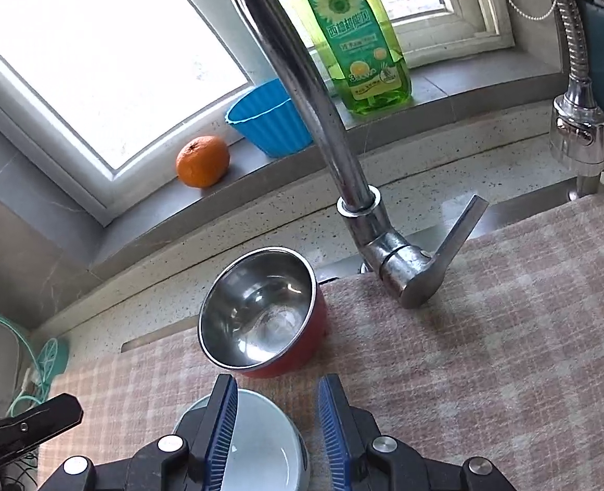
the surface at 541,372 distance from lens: 17.1 centimeters
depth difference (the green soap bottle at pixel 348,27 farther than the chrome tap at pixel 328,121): 9.0 centimeters
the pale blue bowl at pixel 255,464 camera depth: 19.1 centimeters
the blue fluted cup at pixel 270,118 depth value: 32.5 centimeters
